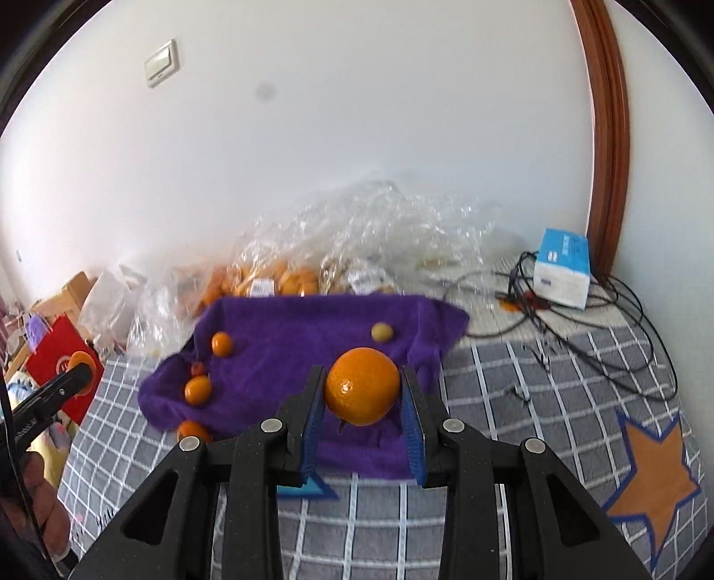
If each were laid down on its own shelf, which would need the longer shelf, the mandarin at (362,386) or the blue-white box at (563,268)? the blue-white box
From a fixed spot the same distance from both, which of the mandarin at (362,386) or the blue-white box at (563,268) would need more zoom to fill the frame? the mandarin
